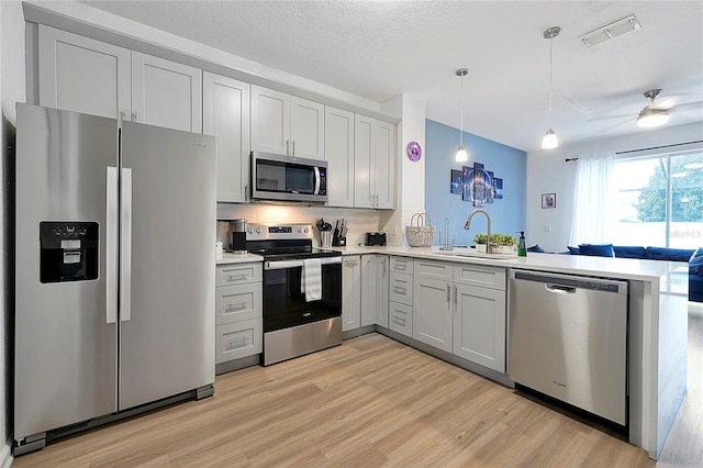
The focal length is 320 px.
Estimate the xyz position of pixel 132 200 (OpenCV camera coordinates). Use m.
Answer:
(-1.24, -0.19, 1.83)

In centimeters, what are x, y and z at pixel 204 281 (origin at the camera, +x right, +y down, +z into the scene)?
(-95, 31, 209)

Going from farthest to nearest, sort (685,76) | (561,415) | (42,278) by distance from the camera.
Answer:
1. (685,76)
2. (561,415)
3. (42,278)

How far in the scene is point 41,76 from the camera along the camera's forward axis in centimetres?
201

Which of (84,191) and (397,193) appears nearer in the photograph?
(84,191)

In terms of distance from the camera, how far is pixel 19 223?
155cm

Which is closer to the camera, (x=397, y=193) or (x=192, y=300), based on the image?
(x=192, y=300)

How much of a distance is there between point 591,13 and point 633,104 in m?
2.55

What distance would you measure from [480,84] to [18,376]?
168 inches

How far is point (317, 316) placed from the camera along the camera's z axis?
2.93 metres

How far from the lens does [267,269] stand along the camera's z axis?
2.59 meters

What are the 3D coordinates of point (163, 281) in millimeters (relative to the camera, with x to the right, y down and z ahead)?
(-1130, 287, 1934)

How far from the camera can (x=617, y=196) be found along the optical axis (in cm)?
568

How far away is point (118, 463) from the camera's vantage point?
154cm

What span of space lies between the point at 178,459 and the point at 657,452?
2.35 meters

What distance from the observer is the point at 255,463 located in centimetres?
156

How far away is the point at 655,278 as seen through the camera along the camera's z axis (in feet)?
5.24

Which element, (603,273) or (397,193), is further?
(397,193)

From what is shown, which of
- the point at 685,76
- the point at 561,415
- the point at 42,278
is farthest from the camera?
the point at 685,76

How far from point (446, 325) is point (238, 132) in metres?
2.43

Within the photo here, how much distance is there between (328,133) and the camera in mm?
3404

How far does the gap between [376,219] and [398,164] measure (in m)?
0.74

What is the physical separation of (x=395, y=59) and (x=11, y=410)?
358 cm
